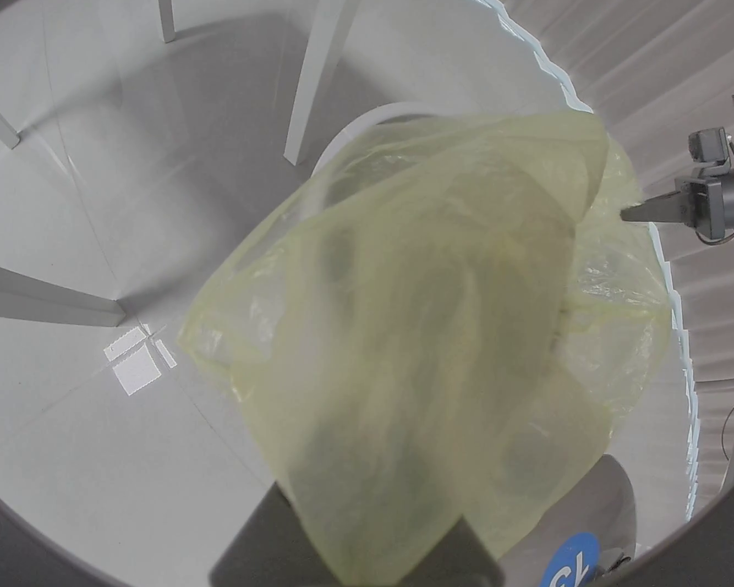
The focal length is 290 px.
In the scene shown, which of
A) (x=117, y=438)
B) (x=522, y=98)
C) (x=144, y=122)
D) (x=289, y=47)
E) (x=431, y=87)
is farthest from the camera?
(x=522, y=98)

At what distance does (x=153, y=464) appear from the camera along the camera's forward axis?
0.28 m

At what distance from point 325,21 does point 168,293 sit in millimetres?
350

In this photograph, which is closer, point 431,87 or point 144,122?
point 144,122

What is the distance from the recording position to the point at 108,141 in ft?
0.94

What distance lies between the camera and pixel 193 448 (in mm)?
304

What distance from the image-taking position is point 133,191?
301 mm

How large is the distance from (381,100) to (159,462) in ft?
2.25

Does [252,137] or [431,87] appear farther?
[431,87]

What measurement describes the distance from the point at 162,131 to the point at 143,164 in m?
0.06

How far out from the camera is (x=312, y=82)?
9.57 inches

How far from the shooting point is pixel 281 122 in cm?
39.2

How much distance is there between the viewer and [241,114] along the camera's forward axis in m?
0.37

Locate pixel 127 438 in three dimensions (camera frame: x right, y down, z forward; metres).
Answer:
(-0.293, 0.194, 0.272)

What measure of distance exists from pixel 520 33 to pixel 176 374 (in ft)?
5.04

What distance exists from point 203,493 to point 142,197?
1.322 feet

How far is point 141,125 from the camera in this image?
0.31 meters

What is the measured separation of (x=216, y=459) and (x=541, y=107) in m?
1.18

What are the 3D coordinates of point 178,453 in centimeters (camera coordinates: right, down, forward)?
(-23.0, 21.0, 29.6)

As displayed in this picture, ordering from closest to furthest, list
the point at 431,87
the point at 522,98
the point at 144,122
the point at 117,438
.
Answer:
the point at 117,438, the point at 144,122, the point at 431,87, the point at 522,98

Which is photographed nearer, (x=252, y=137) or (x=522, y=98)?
(x=252, y=137)

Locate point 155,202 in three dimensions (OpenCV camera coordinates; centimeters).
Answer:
(-28.7, -11.6, 31.3)

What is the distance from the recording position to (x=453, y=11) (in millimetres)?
655
